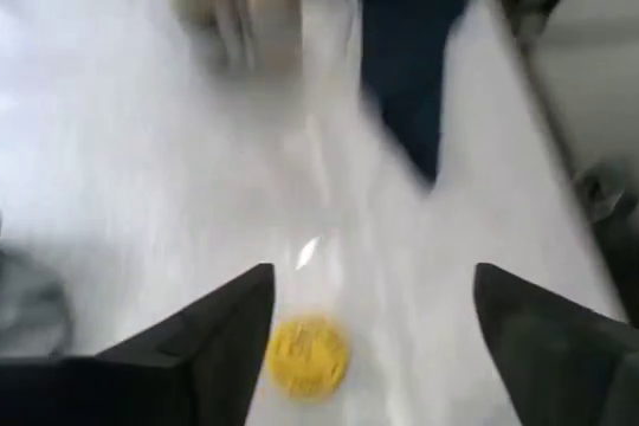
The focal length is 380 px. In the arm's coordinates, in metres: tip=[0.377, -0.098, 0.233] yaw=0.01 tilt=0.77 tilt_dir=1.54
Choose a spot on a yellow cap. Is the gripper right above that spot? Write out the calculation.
Yellow cap: pixel (307, 353)
Going straight down, the gripper lands at: (345, 353)
Offset right in the image ≈ -0.027 m
Offset up in the image ≈ -0.009 m
Image right, in the arm's axes = (cos(yaw), sin(yaw)) = (cos(0.01), sin(0.01)) = (1.000, 0.010)
Image up, in the arm's axes = (-sin(yaw), cos(yaw)) = (-0.010, 1.000)
Move = offset right * image right + offset up * image up = -0.027 * (1.000, 0.010) + (-0.009) * (-0.010, 1.000) = (-0.027, -0.009) m
Target = tip + move = (0.377, -0.098) + (-0.027, -0.009) = (0.350, -0.107) m
Distance to move = sqrt((-0.027)^2 + (-0.009)^2) = 0.028 m
Lined up (within 0.02 m)? 0.028 >= 0.02, so no
